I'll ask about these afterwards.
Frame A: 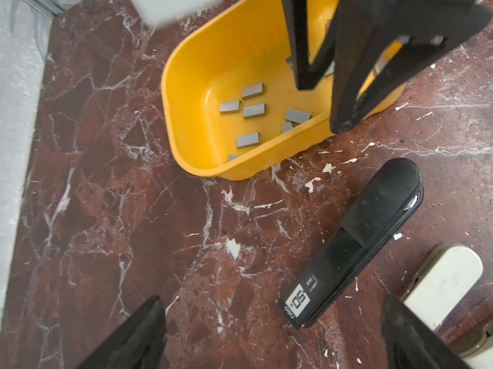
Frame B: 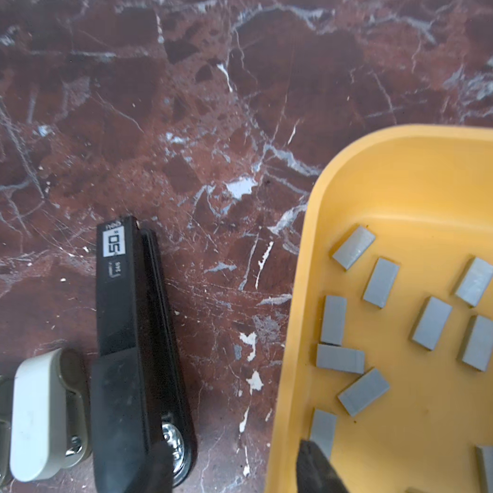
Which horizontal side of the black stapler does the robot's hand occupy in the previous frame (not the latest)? Left.
